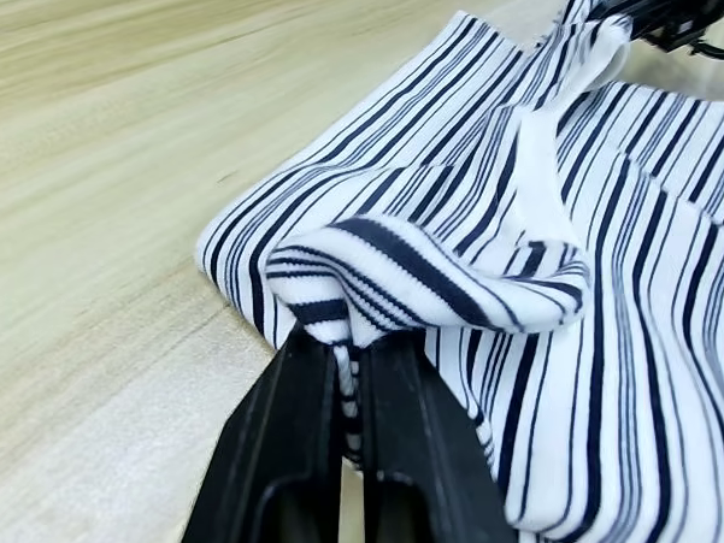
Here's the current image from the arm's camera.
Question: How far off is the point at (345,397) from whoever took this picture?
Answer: Estimated at 69mm.

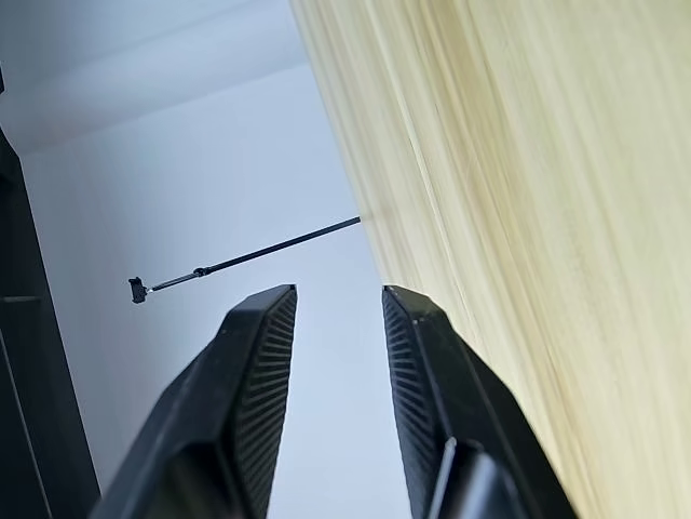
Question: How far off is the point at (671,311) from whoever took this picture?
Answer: Estimated at 109mm.

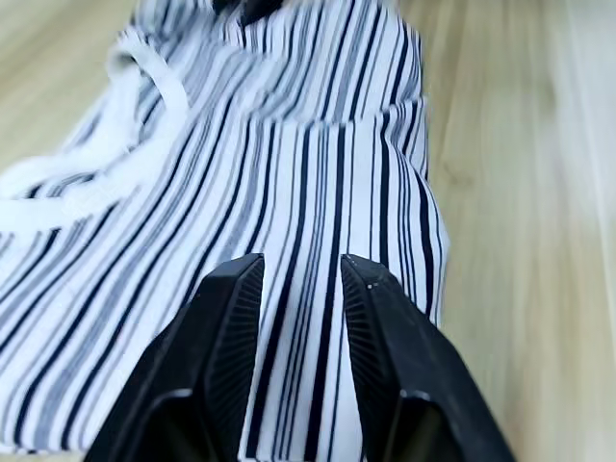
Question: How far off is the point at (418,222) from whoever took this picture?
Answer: Estimated at 153mm.

